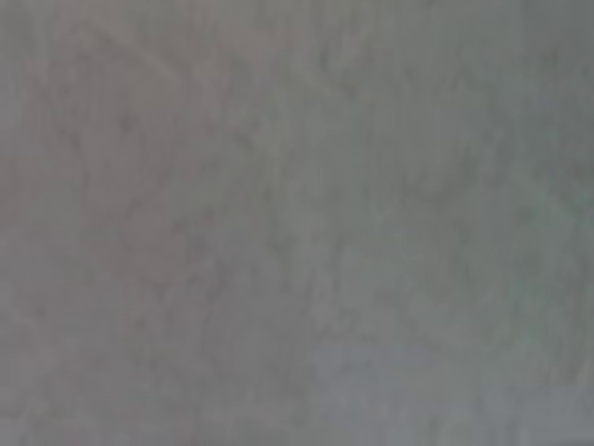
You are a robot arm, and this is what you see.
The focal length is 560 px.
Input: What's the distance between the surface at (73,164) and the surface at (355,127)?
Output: 23 centimeters
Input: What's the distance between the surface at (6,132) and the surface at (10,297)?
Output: 14 centimeters
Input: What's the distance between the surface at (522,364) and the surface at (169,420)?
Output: 30 centimeters
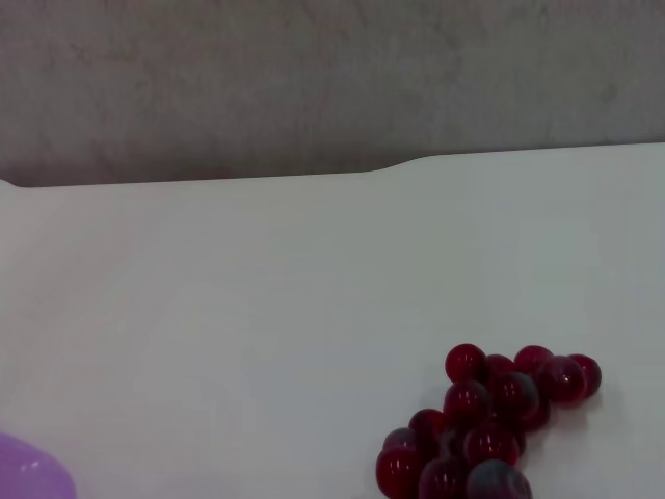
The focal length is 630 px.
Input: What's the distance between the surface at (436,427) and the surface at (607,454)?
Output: 7 centimeters
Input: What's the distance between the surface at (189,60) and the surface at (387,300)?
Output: 27 centimeters
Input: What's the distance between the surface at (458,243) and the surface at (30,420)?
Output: 26 centimeters
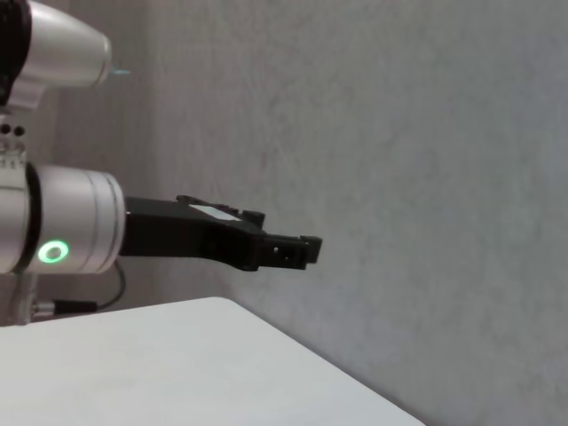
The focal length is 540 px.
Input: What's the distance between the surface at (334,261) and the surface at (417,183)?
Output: 17 centimeters
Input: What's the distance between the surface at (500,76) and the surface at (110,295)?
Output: 94 centimeters
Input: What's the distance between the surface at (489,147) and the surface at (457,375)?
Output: 26 centimeters
